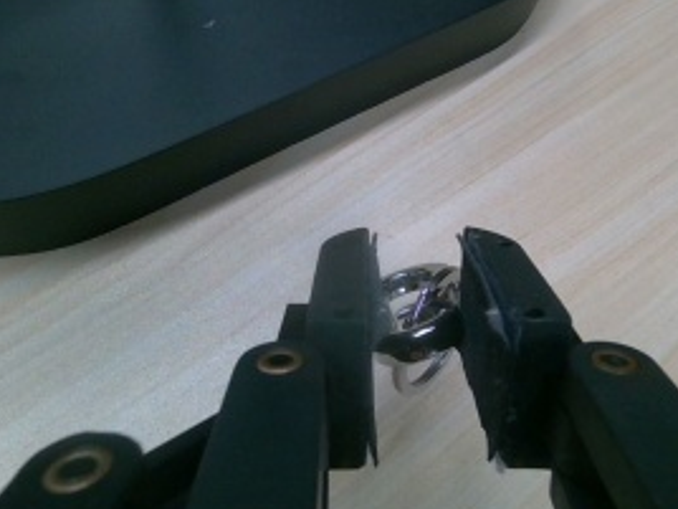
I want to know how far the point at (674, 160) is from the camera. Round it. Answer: 21 cm.
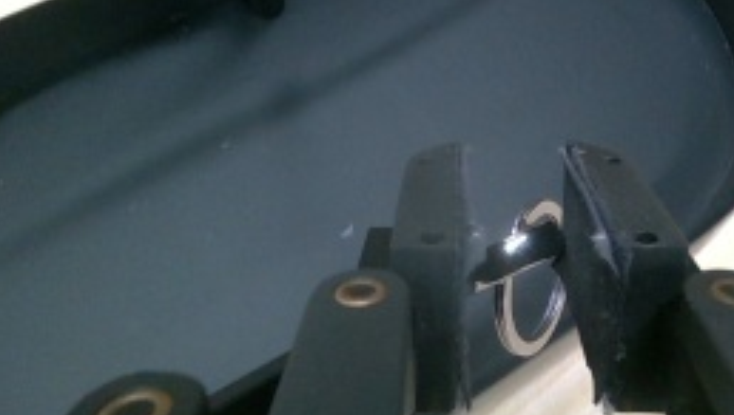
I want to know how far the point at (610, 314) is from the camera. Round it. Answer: 8 cm.
